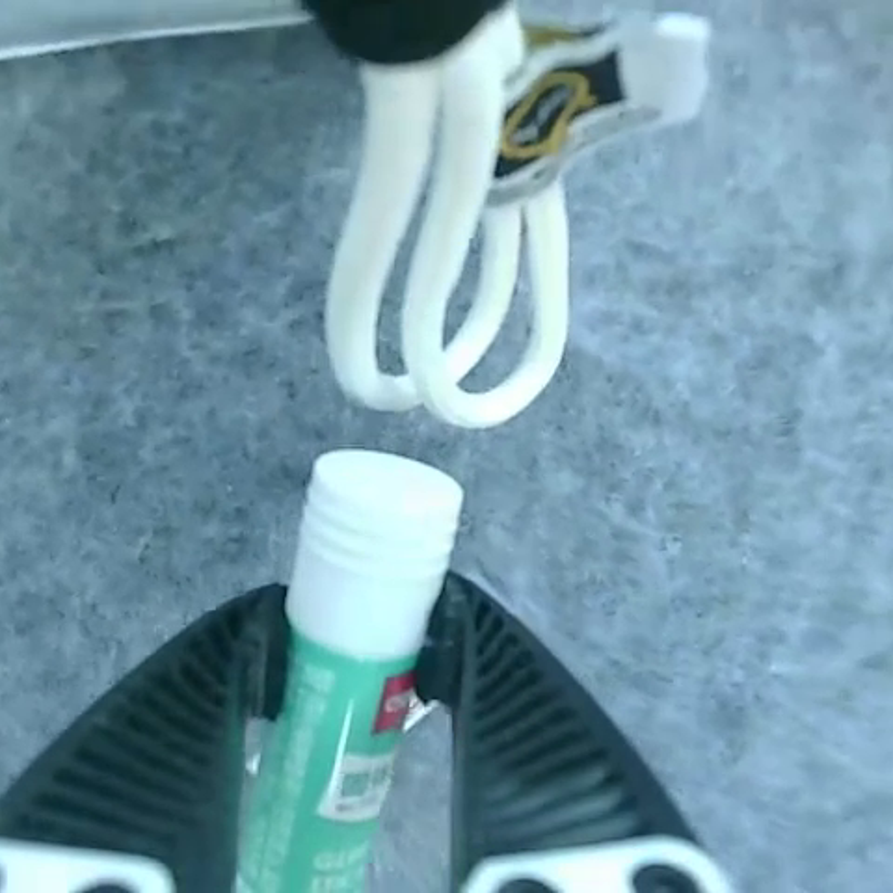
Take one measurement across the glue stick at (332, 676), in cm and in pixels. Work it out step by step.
Physical size ≈ 1.8 cm
Endpoints: (289, 668), (413, 693)
Size in pixels = √((413 - 289)² + (693 - 668)²) = 126 px
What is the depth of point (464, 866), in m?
0.08
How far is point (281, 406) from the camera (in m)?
0.18
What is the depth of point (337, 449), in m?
0.18
